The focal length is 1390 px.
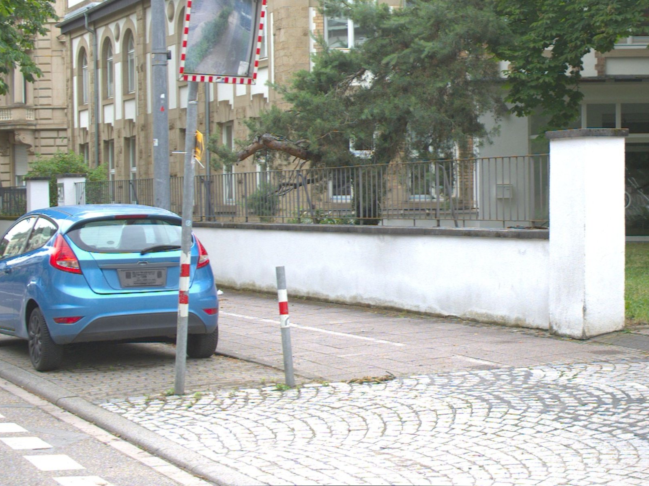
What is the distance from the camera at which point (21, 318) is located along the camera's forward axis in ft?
43.2

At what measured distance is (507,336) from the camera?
13.4 metres

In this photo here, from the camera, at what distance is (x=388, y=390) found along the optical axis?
10525 mm

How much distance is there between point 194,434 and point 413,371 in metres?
2.74

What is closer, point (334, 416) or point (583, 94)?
point (334, 416)

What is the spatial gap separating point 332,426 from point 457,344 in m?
4.02

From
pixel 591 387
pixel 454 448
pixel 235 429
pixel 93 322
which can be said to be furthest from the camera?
pixel 93 322

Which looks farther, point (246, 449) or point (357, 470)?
point (246, 449)

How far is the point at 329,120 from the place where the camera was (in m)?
26.4

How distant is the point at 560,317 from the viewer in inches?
519

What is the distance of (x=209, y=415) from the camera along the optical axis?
973 centimetres

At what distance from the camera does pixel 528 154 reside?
31.7 m

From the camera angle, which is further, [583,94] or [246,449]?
[583,94]

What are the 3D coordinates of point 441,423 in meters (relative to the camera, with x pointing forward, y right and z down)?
(9.15, 0.77, 1.18)

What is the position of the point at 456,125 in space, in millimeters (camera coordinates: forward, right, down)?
(26488, 2511, -2225)

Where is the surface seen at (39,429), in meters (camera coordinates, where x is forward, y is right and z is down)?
(9.37, -1.91, 1.25)

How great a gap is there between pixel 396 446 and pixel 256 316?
8066 mm

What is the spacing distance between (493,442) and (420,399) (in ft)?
4.71

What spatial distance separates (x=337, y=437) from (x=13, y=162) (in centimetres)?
5603

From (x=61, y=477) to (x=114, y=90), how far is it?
41617mm

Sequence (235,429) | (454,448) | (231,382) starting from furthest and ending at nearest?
(231,382) → (235,429) → (454,448)

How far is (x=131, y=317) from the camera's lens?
39.5 ft

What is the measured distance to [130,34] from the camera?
1828 inches
